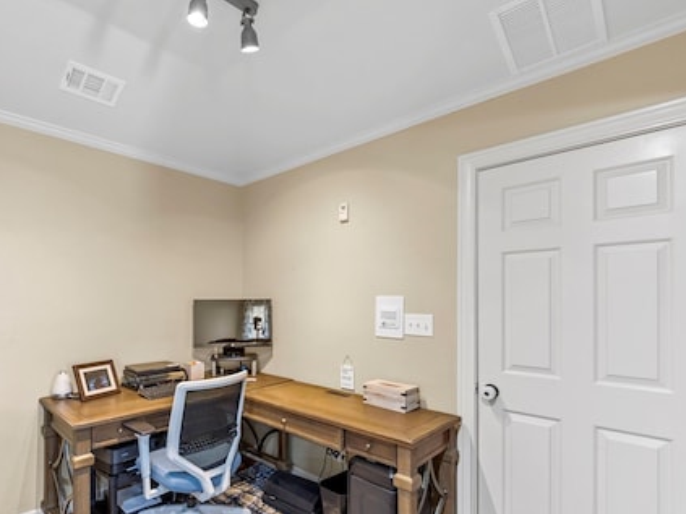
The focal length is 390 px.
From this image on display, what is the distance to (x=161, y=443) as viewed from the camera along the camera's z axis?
2191 millimetres

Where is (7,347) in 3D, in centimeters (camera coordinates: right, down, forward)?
(-193, 52, 194)

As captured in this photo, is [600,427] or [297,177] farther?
[297,177]

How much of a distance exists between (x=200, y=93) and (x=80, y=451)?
6.79 ft

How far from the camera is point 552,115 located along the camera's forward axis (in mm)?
2096

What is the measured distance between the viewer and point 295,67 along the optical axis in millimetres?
2155

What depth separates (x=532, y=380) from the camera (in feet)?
6.62

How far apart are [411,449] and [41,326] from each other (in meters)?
2.20

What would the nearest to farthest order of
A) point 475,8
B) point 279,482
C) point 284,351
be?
point 475,8 → point 279,482 → point 284,351

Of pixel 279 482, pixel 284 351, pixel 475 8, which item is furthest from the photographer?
pixel 284 351

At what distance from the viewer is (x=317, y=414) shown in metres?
2.07

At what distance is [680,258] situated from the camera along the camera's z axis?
177cm

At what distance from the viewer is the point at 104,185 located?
248 centimetres

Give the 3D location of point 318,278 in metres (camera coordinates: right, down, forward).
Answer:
(-0.20, 0.16, 2.87)

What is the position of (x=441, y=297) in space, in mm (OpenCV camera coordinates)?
(520, 239, 2301)

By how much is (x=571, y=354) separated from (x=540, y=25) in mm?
1421

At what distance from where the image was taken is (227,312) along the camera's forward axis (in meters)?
2.98

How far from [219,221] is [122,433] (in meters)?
1.87

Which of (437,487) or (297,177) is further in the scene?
(297,177)

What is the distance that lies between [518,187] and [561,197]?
0.20 meters

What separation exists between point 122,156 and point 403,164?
1.88 meters

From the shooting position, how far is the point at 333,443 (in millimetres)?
1992
